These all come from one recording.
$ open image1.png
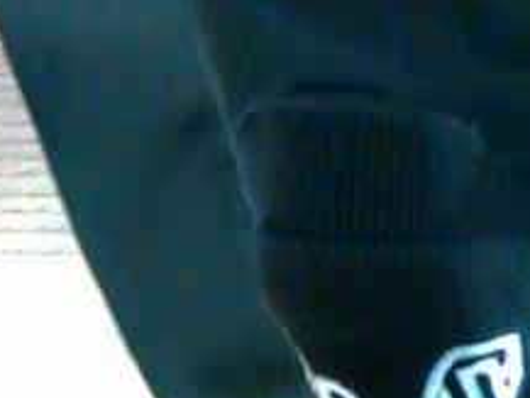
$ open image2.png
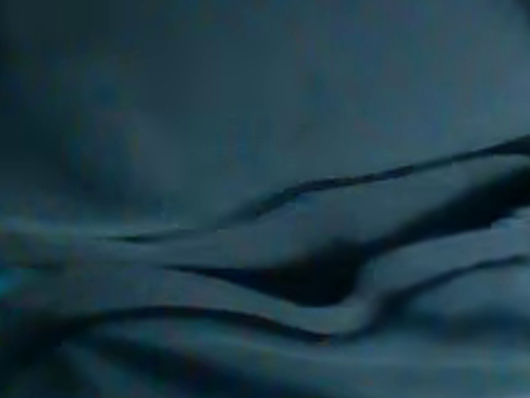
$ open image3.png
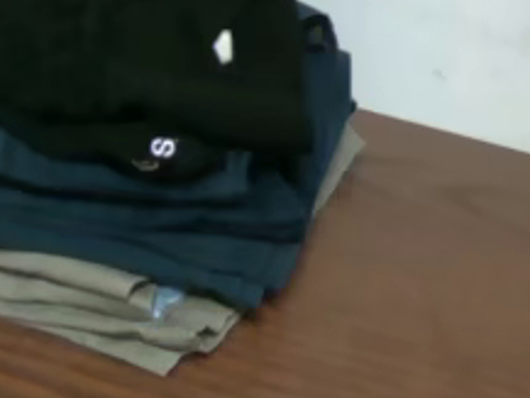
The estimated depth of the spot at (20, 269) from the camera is 354 millimeters.
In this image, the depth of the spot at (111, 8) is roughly 406 millimeters.
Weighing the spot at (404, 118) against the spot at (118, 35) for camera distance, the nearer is the spot at (118, 35).
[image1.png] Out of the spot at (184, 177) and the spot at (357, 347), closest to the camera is the spot at (357, 347).
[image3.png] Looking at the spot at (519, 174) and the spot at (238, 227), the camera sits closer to the spot at (238, 227).
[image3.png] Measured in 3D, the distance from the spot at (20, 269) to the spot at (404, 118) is 335 millimeters.
